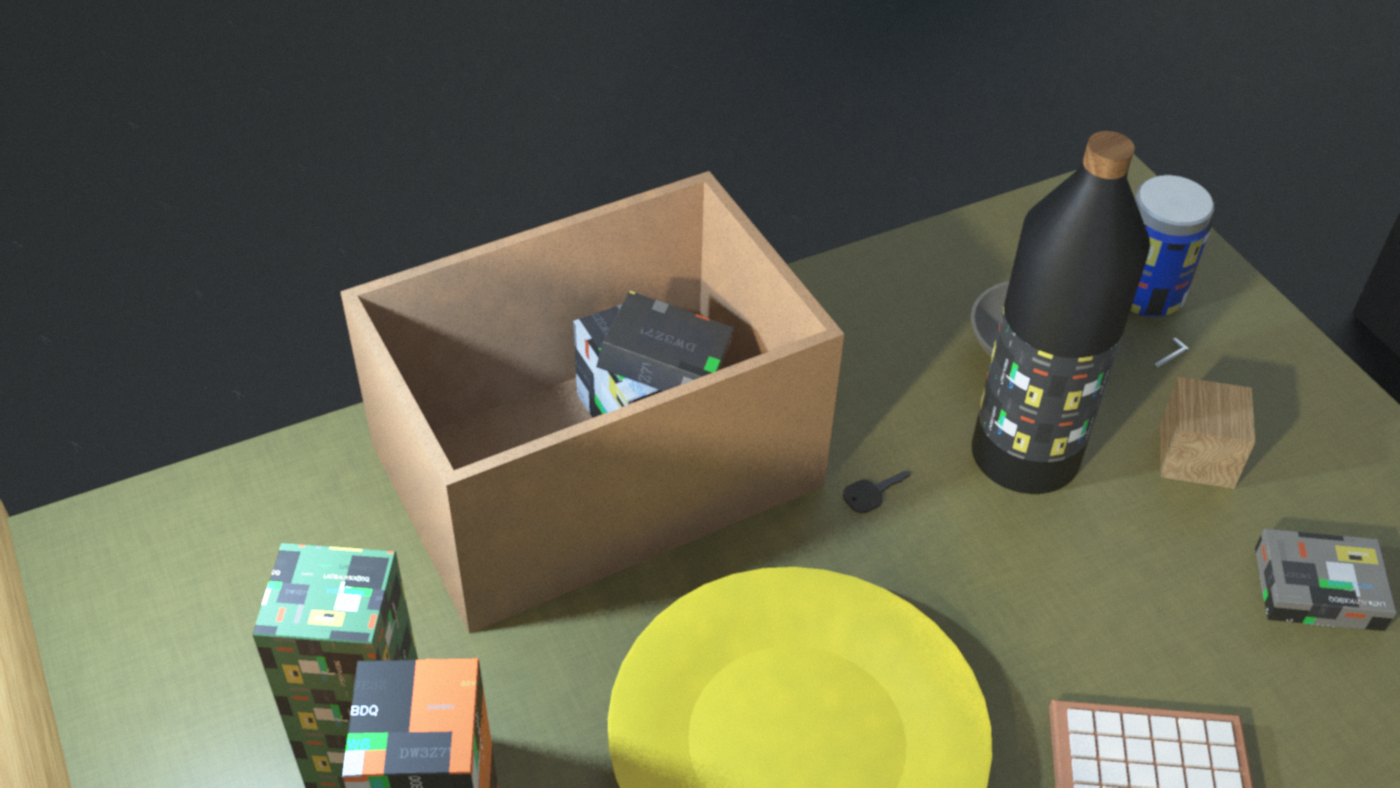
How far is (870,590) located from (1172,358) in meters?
0.382

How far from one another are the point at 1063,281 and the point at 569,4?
1.967 meters

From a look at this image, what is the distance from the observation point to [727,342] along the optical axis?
1165 mm

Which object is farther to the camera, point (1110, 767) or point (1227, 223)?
point (1227, 223)

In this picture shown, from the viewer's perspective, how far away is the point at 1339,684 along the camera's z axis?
3.597 feet

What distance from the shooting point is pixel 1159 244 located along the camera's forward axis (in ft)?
4.197

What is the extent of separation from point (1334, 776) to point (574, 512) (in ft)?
1.805

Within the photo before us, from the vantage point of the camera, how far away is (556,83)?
2.674 metres

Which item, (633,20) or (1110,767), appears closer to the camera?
(1110,767)

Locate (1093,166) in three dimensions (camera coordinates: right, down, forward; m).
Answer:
(0.258, -0.149, 1.008)

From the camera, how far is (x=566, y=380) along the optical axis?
1.272 metres

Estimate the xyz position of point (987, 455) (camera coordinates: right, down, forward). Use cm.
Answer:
(22.6, 4.8, 120.5)

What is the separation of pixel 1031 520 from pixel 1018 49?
1.770 metres

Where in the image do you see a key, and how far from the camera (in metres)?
(869, 493), 1.199 metres

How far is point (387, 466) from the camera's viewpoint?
119.0 cm

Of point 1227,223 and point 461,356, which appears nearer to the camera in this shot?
point 461,356

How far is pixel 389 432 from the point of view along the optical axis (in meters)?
1.121

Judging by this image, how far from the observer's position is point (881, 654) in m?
1.094
